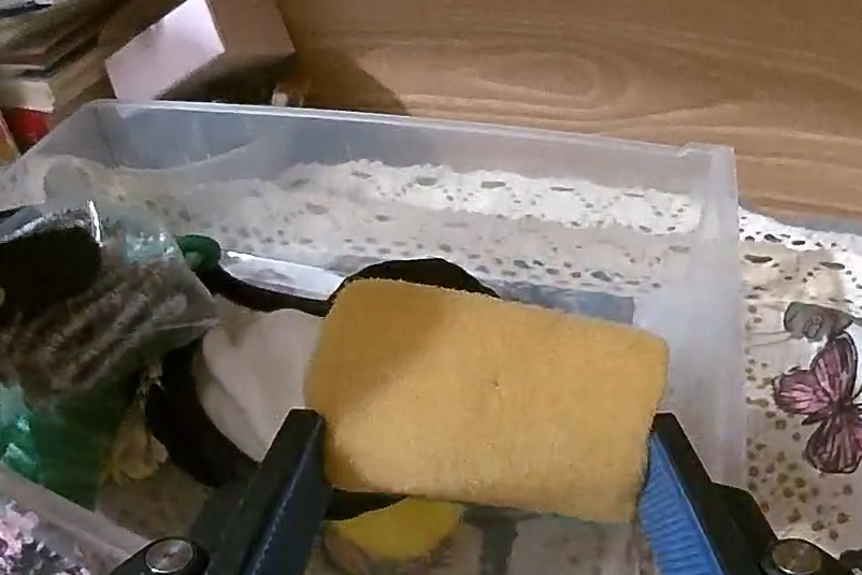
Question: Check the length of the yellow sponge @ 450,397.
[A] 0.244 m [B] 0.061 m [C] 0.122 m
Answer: B

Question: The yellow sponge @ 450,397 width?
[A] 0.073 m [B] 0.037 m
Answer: B

